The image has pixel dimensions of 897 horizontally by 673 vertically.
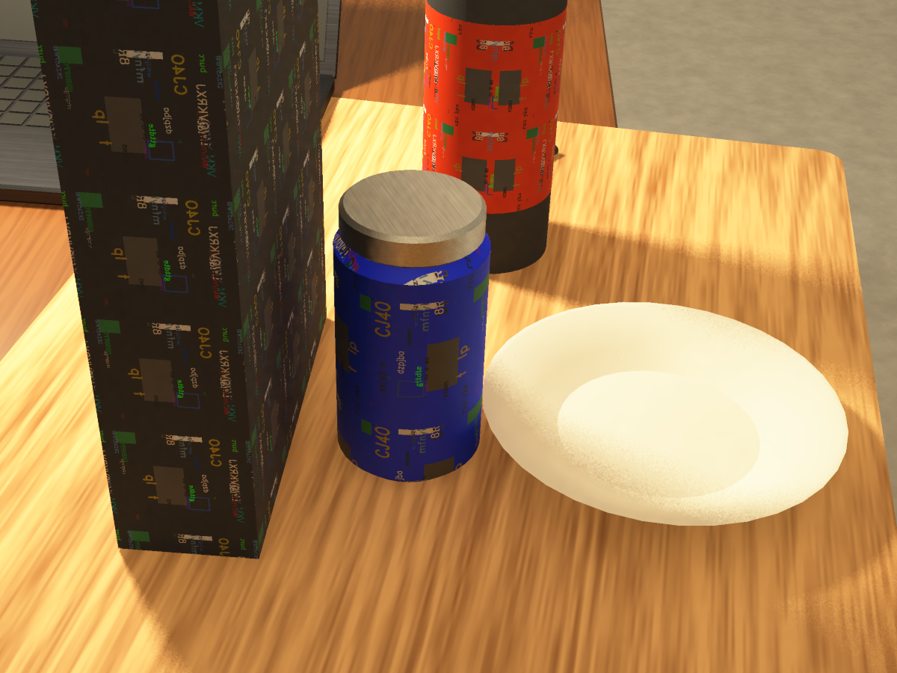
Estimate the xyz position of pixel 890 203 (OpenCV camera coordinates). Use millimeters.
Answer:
(974, -292, 2797)

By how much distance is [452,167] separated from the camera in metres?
0.705

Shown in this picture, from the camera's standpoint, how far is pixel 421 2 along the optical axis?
110.3 cm

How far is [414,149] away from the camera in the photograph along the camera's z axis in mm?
867

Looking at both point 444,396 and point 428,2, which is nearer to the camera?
point 444,396

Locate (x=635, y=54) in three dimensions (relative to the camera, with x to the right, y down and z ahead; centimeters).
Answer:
(50.8, -76.6, 345.9)

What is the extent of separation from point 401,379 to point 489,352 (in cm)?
13.5

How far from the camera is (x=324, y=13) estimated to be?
0.933 metres

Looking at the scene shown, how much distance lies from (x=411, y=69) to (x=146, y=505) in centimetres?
54.0

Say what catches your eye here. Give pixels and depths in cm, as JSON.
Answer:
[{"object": "jar", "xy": [410, 323], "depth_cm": 52.8}]

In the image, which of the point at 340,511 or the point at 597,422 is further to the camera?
the point at 597,422

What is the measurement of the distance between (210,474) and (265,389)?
4.2 centimetres

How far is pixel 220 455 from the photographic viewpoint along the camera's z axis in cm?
50.9

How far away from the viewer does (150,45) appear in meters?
0.412

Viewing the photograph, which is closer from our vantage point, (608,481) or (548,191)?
(608,481)

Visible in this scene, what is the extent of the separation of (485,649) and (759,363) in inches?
9.05

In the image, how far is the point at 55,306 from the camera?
0.696m

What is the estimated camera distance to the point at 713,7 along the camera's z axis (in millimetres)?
3780
